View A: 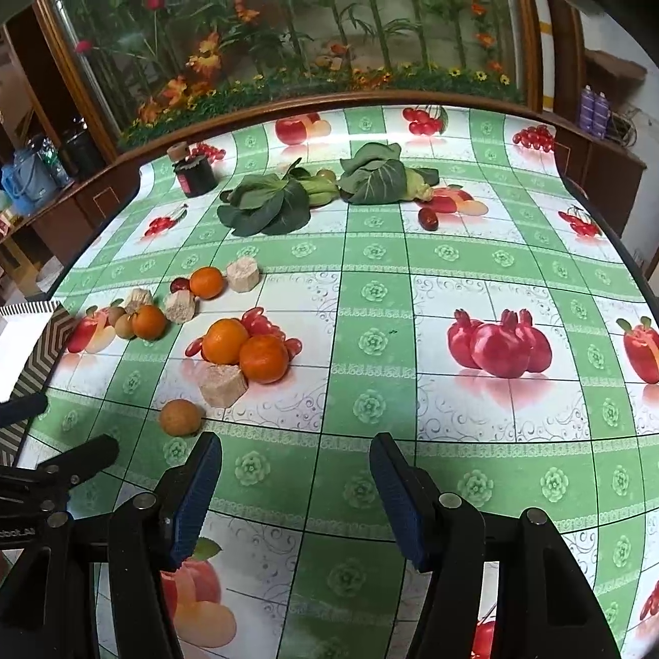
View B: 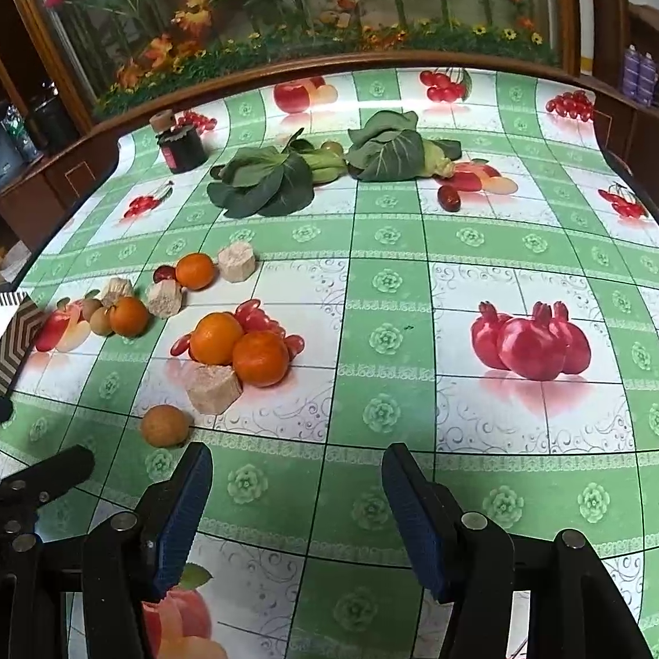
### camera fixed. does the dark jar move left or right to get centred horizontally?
right

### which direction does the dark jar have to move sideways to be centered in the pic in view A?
right

